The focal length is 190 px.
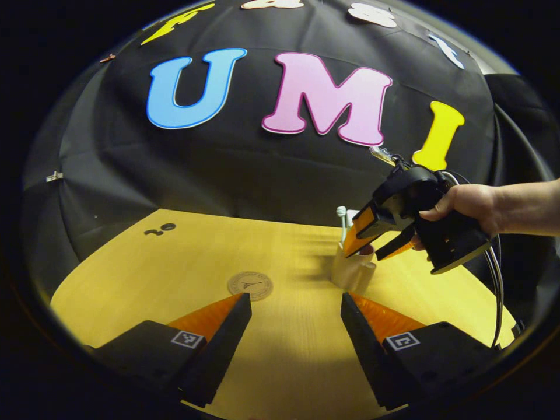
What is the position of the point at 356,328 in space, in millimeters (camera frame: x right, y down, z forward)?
(48, 88, 91)

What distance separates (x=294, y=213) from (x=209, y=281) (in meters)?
0.380

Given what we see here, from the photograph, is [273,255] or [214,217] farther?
[214,217]

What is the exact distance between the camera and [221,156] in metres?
0.517

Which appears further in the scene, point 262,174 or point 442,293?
point 262,174

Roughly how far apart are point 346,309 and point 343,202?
51.2 cm

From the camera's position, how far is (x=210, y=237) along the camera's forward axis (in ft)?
1.636

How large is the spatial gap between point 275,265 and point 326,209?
30.2cm

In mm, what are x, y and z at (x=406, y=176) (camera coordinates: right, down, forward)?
(133, -42, 162)

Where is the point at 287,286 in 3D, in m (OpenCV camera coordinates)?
(0.013, 0.171, 0.340)

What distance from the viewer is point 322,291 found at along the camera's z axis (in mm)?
326

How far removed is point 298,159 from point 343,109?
0.215m

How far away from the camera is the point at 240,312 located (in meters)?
0.116

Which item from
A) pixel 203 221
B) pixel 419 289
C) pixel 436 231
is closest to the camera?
pixel 436 231

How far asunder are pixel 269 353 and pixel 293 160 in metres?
0.520

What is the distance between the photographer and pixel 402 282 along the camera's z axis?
0.348 m

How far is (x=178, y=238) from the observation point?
468 millimetres

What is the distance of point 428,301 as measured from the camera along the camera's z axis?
0.267m

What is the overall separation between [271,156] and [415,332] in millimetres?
534

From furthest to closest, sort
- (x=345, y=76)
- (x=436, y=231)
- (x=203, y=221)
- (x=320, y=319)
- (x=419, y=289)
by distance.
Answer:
1. (x=203, y=221)
2. (x=345, y=76)
3. (x=419, y=289)
4. (x=320, y=319)
5. (x=436, y=231)

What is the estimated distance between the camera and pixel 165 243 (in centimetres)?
43.3

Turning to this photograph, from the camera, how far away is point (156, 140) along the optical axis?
0.468 metres

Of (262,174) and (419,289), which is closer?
(419,289)
